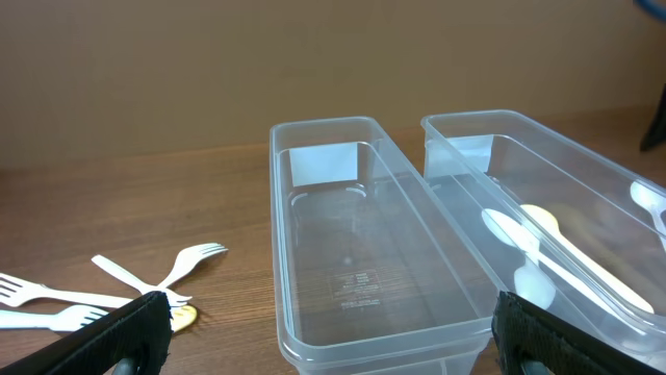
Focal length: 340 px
side-to-side offset of the yellow spoon @ 183,314 from fingertips
Give it in centimetres. Just the number. Positive means left.

+13.0

Check the distance from my fingertips to the white spoon @ 646,197. Give it in centimetres. Just the number.

32.9

What left/right and up/down correction puts the white fork @ 77,316 dead ahead of the jaws? Give it in centimetres. Just the number. Positive means left and up.

+22.1, -15.4

The yellow spoon @ 183,314: still ahead of the fingertips after they advance 30cm in the direction they face? Reply YES or NO.

NO

After going 6cm forward, am I still short of the white fork @ 77,316? Reply YES or NO.

YES

